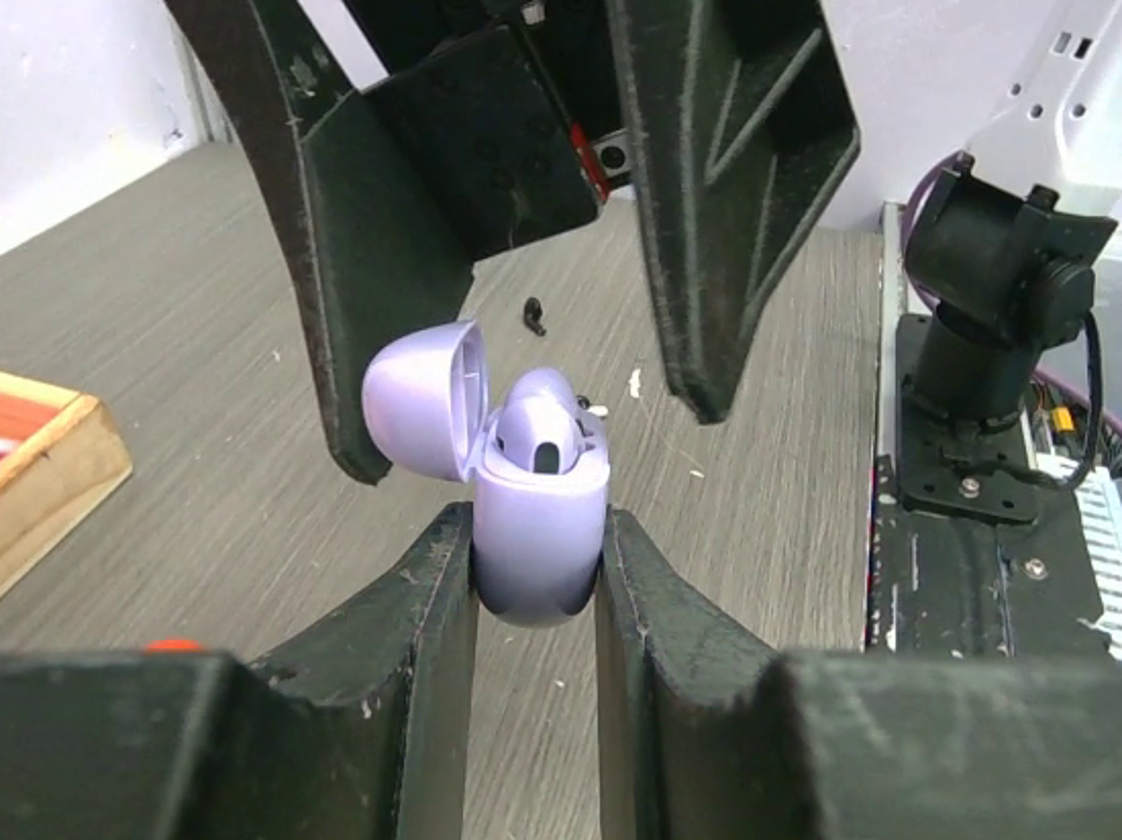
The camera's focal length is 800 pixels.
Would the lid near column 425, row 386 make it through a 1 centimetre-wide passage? no
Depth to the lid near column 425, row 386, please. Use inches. 4.5 inches.
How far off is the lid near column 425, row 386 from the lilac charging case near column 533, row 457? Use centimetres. roughly 1.9 centimetres
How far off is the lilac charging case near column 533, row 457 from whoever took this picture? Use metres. Its depth is about 0.115 metres.
